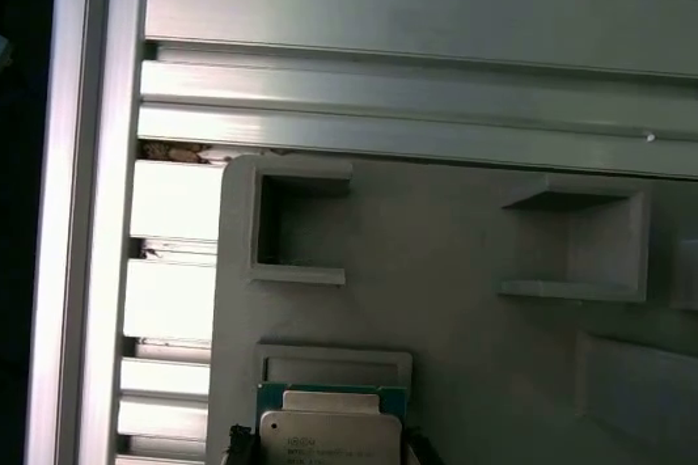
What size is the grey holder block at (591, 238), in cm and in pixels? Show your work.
Physical size ≈ 4.7 cm
Edges: (515, 234), (647, 241)
Apparent size = √((647 − 515)² + (241 − 234)²) = 132 px
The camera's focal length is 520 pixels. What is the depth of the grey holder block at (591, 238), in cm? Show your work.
Depth = focal length × physical size / apparent size = 520 × 4.7 / 132 = 18.5 cm
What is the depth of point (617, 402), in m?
0.176
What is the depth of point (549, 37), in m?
0.203
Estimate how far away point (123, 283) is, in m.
0.209
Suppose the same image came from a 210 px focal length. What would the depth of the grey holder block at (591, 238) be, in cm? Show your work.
Depth = focal length × physical size / apparent size = 210 × 4.7 / 132 = 7.5 cm
